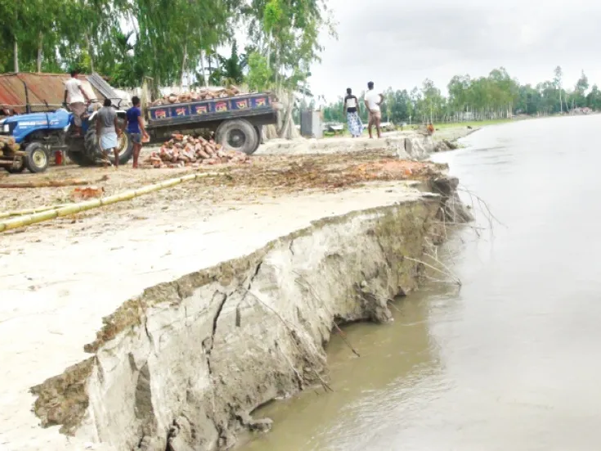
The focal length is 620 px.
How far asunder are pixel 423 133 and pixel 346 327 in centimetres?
2315

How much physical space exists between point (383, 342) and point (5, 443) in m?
3.85

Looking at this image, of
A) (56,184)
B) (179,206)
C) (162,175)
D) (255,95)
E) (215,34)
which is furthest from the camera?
(215,34)

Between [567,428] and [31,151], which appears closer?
[567,428]

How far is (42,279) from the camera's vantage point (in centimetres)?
393

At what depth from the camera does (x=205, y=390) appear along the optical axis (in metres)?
3.83

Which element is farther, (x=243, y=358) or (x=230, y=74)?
(x=230, y=74)

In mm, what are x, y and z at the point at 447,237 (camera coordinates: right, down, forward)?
(2299, 192, 9572)

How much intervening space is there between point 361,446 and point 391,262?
9.92 ft

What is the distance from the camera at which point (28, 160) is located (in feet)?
37.2

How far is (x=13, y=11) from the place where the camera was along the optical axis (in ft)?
54.0

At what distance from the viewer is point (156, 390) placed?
3.36 meters

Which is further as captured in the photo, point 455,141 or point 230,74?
point 455,141

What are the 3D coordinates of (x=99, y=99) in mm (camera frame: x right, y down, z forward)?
(-4314, -2705, 13446)

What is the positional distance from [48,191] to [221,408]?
5.99m

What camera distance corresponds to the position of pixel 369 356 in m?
5.29

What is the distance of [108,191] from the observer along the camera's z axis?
28.4 feet

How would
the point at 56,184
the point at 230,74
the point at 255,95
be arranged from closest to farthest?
the point at 56,184 → the point at 255,95 → the point at 230,74

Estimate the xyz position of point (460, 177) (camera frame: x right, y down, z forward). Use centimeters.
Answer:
(505, -152, 1928)

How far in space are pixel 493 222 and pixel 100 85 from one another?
357 inches

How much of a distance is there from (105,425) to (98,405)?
4.4 inches

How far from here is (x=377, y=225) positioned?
650cm

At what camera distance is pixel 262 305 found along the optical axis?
4387mm
